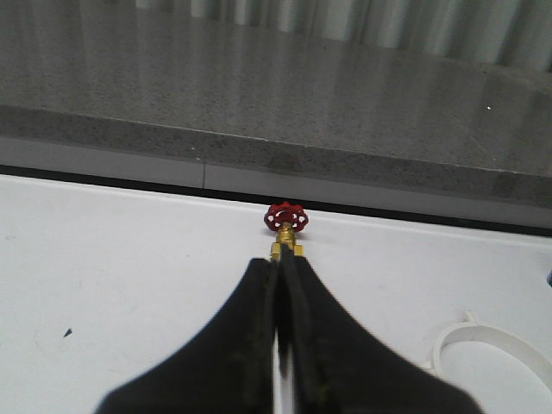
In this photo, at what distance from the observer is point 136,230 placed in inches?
19.12

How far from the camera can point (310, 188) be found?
0.56m

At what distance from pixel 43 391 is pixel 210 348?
1.040ft

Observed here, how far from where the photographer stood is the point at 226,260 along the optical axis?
1.527 ft

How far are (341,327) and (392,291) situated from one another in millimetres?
406

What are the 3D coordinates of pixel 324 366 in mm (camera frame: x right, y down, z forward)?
(7, 28, 66)

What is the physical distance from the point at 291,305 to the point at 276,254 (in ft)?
1.13

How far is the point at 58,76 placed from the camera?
0.59 meters

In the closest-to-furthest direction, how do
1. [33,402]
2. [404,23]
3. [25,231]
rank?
[33,402]
[25,231]
[404,23]

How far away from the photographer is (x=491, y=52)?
41.63 inches

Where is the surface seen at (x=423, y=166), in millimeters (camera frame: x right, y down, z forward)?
(182, -27, 529)

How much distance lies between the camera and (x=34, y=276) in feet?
1.34

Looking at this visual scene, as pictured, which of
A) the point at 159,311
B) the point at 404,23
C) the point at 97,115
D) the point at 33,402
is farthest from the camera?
the point at 404,23

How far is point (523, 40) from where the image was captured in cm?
107.7

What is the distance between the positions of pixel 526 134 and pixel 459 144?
6.10 inches

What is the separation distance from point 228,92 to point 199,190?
163mm

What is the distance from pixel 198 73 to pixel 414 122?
0.35 metres

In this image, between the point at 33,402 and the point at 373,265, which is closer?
the point at 33,402

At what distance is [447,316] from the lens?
0.44 m

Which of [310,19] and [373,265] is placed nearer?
[373,265]

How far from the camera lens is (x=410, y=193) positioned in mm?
563

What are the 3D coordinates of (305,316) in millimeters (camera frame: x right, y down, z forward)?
(6, 26, 86)

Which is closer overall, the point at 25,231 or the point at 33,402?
the point at 33,402
